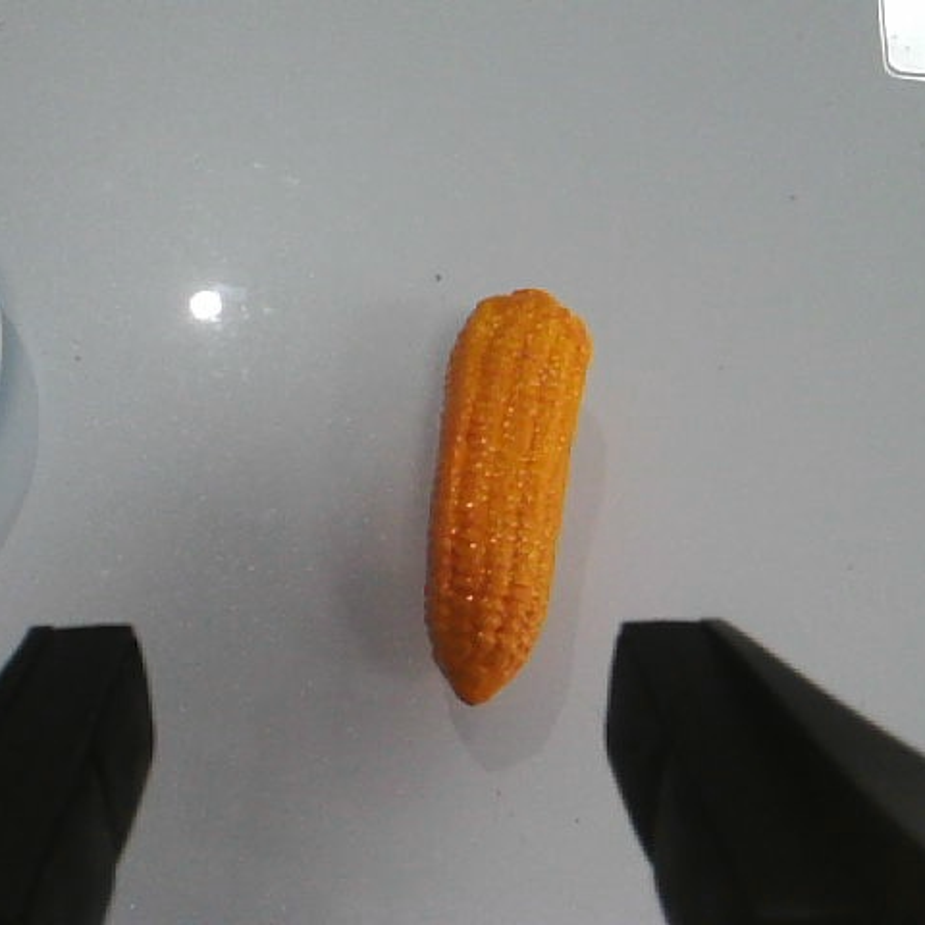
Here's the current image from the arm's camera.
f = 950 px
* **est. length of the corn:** 135 millimetres.
